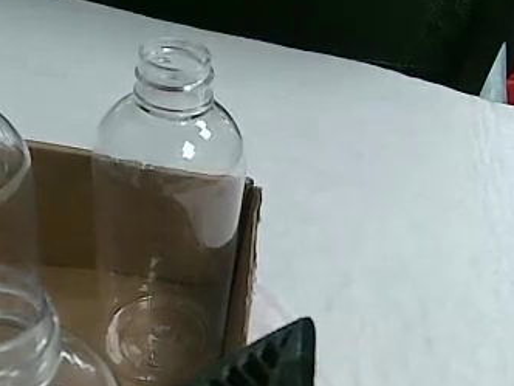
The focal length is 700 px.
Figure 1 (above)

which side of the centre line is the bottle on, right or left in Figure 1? left
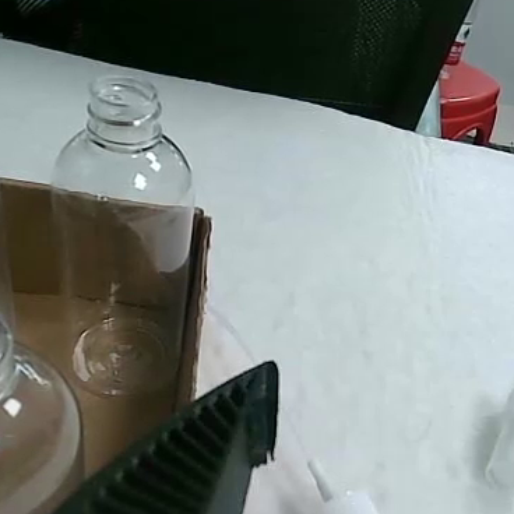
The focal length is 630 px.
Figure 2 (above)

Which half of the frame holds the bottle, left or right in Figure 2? left
